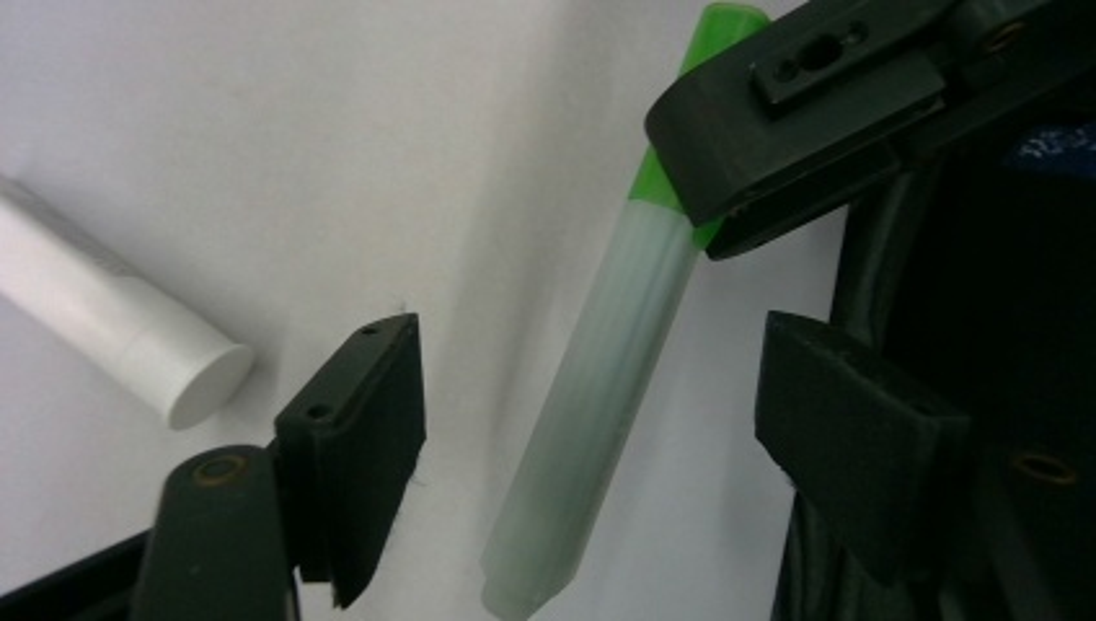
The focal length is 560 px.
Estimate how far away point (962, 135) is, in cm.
11.3
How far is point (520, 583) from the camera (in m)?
0.100
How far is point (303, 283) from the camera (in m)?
0.163
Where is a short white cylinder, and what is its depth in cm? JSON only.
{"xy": [122, 322], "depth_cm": 13.8}
